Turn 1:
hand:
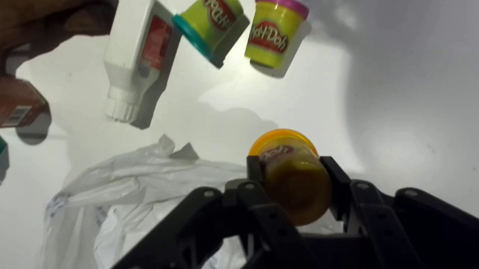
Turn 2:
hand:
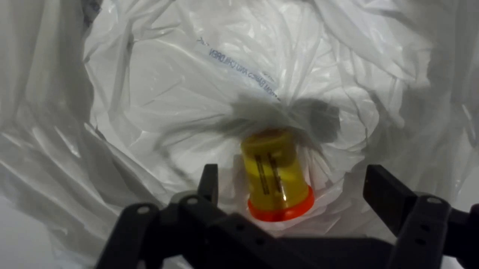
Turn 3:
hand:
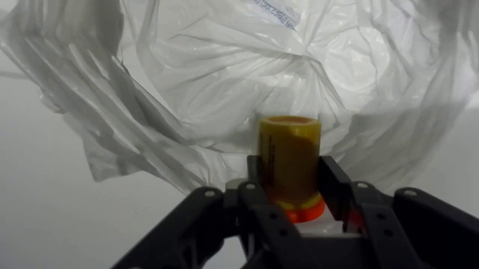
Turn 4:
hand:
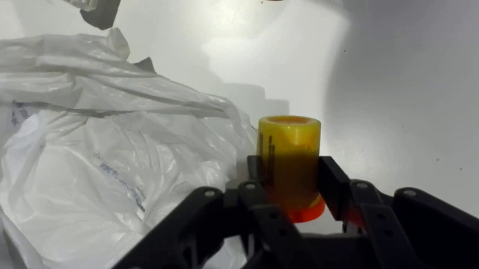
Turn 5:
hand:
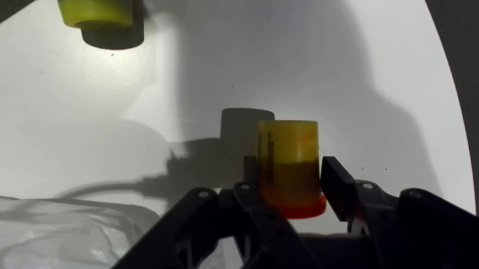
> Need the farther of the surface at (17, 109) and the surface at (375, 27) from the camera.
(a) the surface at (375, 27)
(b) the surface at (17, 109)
a
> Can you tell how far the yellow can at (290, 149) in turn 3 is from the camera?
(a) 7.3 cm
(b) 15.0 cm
b
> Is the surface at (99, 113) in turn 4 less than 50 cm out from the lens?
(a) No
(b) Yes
b
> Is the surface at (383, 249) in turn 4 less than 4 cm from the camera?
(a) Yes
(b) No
b
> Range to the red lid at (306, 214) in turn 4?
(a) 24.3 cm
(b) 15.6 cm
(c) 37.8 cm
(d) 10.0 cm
b
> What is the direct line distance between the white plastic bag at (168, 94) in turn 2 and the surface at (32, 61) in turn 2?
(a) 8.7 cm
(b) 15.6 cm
a
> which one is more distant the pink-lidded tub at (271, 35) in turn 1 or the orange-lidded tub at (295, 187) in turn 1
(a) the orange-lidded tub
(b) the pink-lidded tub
b
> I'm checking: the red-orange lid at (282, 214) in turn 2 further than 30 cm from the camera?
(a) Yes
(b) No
b
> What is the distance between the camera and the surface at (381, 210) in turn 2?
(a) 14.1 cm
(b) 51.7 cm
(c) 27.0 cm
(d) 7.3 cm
a
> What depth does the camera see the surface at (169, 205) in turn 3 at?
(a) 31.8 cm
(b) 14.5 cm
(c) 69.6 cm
a
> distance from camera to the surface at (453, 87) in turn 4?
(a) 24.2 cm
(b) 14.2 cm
a
